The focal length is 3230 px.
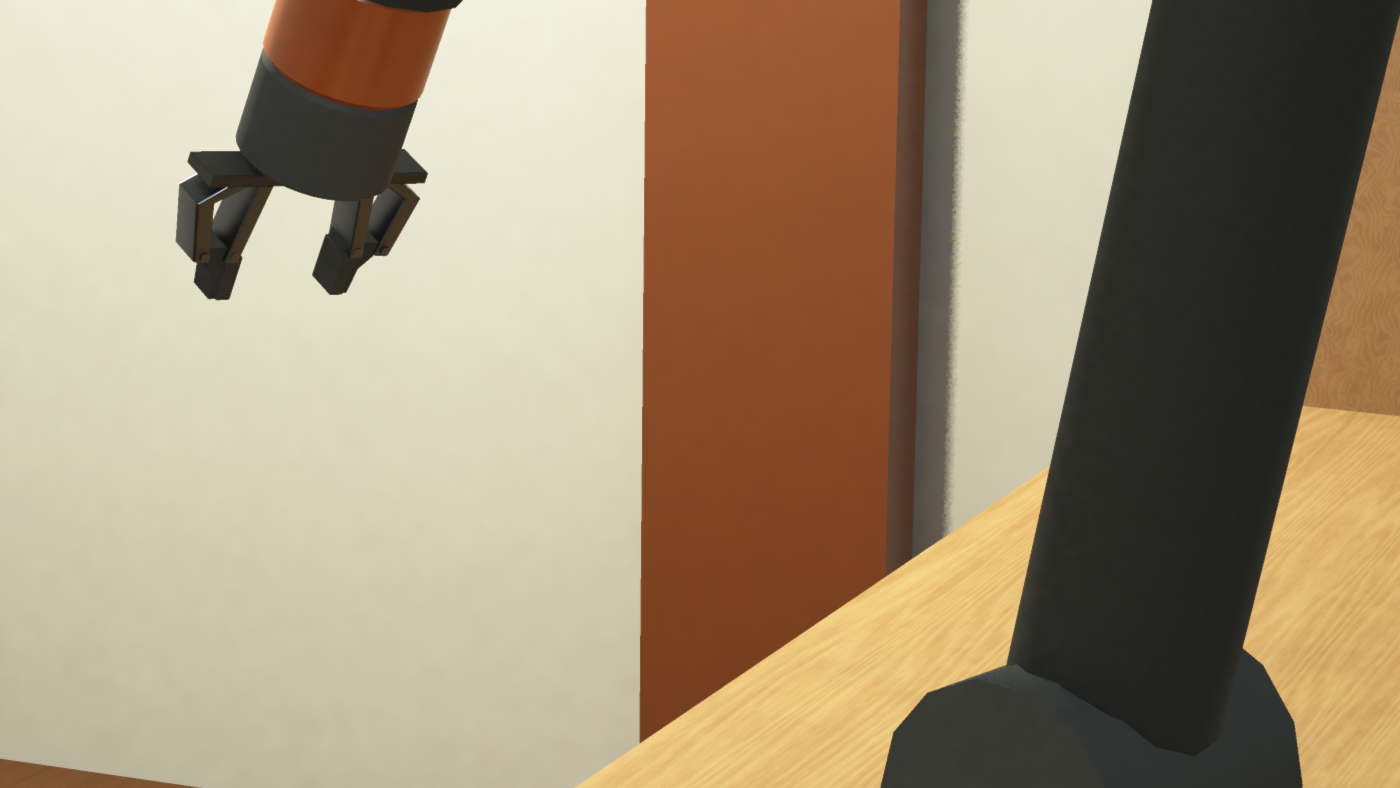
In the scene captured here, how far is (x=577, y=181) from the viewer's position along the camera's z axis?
12.527 ft

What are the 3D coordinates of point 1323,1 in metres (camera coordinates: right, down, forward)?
(0.194, -0.122, 1.006)

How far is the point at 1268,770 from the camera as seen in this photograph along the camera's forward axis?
1.139m

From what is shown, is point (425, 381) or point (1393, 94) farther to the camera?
point (425, 381)

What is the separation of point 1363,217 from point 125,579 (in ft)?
7.181

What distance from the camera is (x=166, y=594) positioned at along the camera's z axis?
413.3 cm

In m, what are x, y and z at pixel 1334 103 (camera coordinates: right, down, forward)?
(0.201, -0.092, 1.022)

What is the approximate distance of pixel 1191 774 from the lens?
3.626 ft

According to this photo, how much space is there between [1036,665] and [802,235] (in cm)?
253.8

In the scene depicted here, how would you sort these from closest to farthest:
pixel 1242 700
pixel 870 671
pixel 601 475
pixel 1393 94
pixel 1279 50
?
pixel 1279 50, pixel 1242 700, pixel 870 671, pixel 1393 94, pixel 601 475

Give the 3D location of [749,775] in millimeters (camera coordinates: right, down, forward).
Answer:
(25, 189, 1604)

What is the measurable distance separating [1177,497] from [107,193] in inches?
122.95

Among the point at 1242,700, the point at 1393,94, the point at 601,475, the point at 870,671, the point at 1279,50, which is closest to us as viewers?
the point at 1279,50

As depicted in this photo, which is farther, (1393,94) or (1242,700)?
(1393,94)

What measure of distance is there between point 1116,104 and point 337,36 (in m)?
2.342

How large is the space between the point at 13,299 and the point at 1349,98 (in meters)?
3.281

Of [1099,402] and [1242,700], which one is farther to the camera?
[1242,700]

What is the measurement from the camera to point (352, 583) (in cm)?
403.6

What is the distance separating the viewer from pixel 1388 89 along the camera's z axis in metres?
2.348

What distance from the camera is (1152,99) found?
104.0 cm

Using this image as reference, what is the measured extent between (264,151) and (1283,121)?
1.627ft

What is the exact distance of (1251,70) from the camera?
3.331 ft

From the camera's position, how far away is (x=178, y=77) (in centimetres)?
397.4
